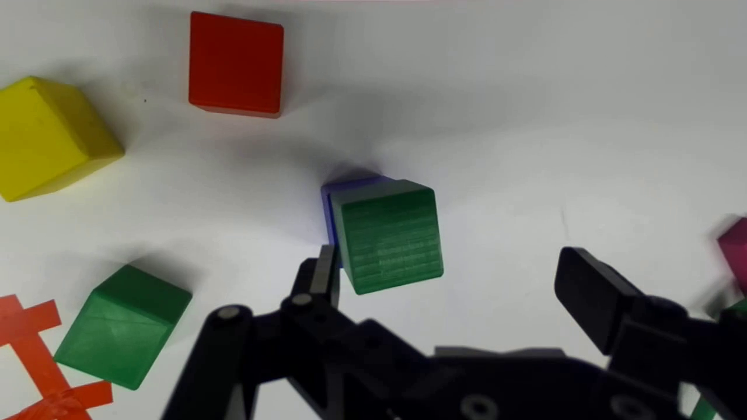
Quick one: is the green block located at (136, 305) under 8.5 cm wide?
(a) No
(b) Yes

b

How far is the red cube located at (234, 44) from me, looking through this camera?
(a) 22.2 cm
(b) 9.6 cm
(c) 33.9 cm
(d) 14.6 cm

a

camera to the green block located at (136, 305) distance pls
(a) 23.8 cm
(b) 13.0 cm

a

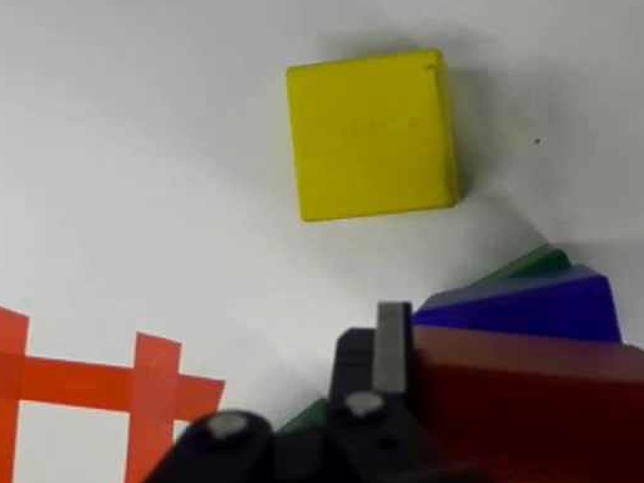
Quick one: is the yellow cube located at (367, 105) under 8 cm wide?
(a) No
(b) Yes

b

How far is the blue cube located at (557, 306) from me, looking through this camera?
(a) 152.9 cm
(b) 21.3 cm
(c) 79.3 cm
(d) 41.1 cm

b

camera to the yellow cube located at (367, 105) distance pls
(a) 108.8 cm
(b) 26.6 cm
(c) 53.8 cm

b

